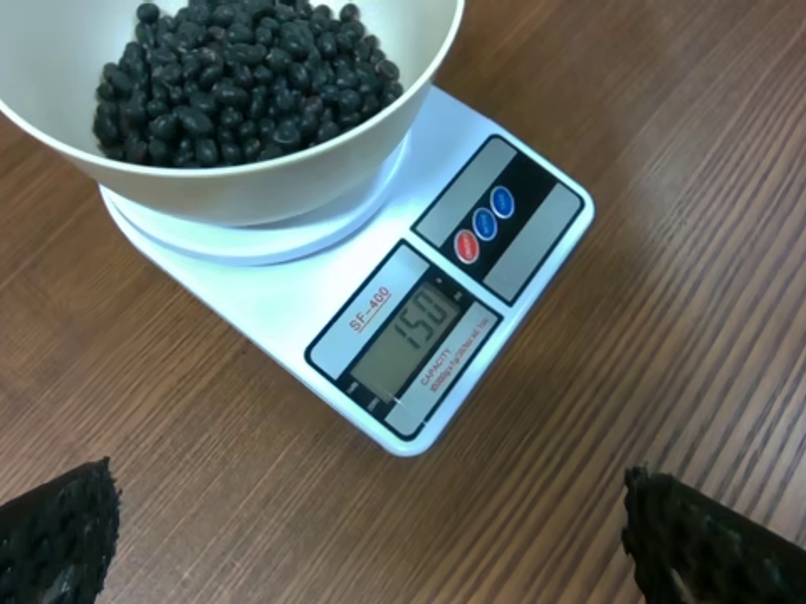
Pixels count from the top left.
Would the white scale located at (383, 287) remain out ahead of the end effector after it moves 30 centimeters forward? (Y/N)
N.
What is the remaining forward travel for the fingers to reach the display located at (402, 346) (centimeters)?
12.3 centimeters.
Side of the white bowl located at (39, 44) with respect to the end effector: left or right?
Left.
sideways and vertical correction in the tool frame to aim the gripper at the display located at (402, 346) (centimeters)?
0.9 centimeters right and 4.2 centimeters down.
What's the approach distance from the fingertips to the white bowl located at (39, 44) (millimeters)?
157 millimeters.
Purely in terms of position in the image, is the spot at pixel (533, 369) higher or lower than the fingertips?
Higher.
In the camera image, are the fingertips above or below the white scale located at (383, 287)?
Below.
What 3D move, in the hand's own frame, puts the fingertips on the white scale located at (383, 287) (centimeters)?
0.1 centimeters right, 2.3 centimeters down and 13.9 centimeters forward.
